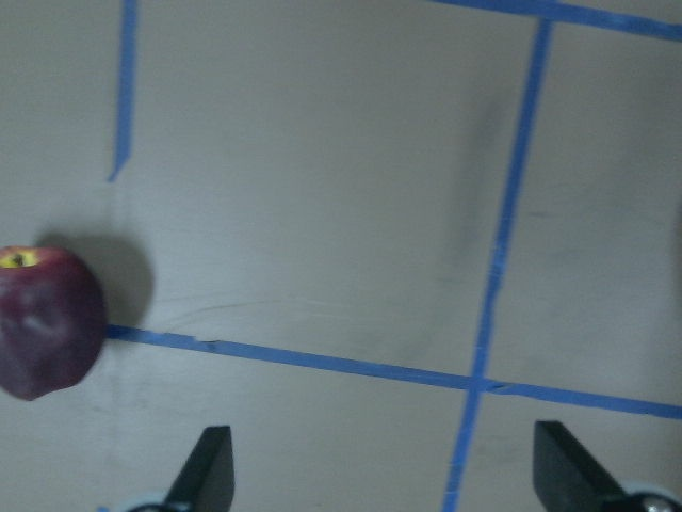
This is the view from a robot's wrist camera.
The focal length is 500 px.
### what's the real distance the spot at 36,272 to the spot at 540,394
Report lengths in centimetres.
approx. 32.3 centimetres

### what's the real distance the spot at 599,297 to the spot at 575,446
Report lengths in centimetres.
approx. 22.6 centimetres

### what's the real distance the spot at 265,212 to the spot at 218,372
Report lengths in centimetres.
approx. 11.5 centimetres

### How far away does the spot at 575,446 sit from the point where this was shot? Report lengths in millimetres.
approx. 126 millimetres

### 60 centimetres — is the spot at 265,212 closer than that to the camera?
yes

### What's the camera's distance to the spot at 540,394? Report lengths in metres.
approx. 0.338 metres

